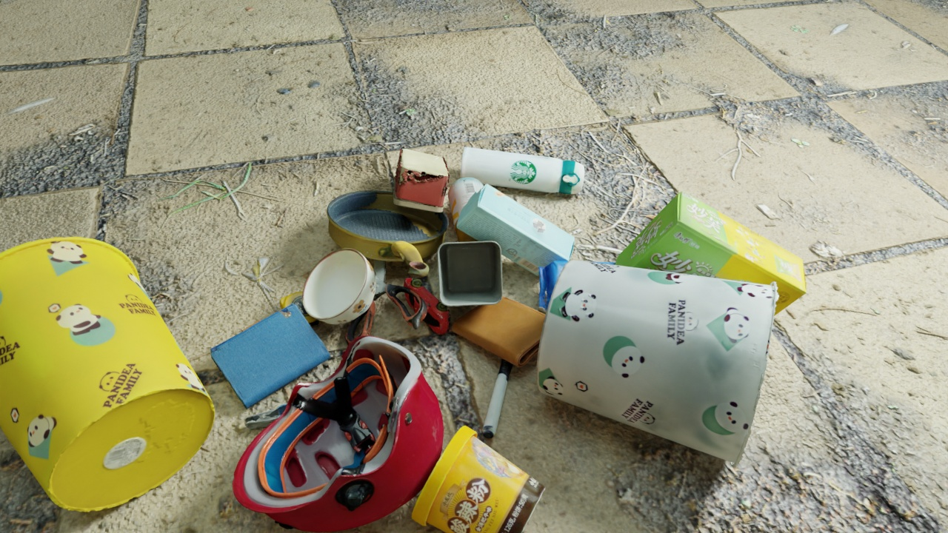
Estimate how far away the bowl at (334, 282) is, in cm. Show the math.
Edges: (338, 250), (338, 325)
Real size across the view ≈ 10.9 cm
Size in pixels = 325 − 250 = 75 px
Focal length ≈ 680 px
Distance from the camera = focal length × real size ÷ size in pixels = 680 × 10.9 ÷ 75 = 98.8 cm
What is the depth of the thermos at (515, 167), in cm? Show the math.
Edges: (461, 164), (584, 179)
Real size across the view ≈ 22.8 cm
Size in pixels = √((584 − 461)² + (179 − 164)²) = 124 px
Distance from the camera = focal length × real size ÷ size in pixels = 680 × 22.8 ÷ 124 = 125.0 cm
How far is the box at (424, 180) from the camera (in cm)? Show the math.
Edges: (426, 153), (416, 209)
Real size across the view ≈ 9.8 cm
Size in pixels = √((426 − 416)² + (209 − 153)²) = 57 px
Distance from the camera = focal length × real size ÷ size in pixels = 680 × 9.8 ÷ 57 = 116.9 cm
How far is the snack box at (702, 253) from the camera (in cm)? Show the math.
Edges: (633, 239), (806, 292)
Real size across the view ≈ 25.5 cm
Size in pixels = √((806 − 633)² + (292 − 239)²) = 181 px
Distance from the camera = focal length × real size ÷ size in pixels = 680 × 25.5 ÷ 181 = 95.8 cm
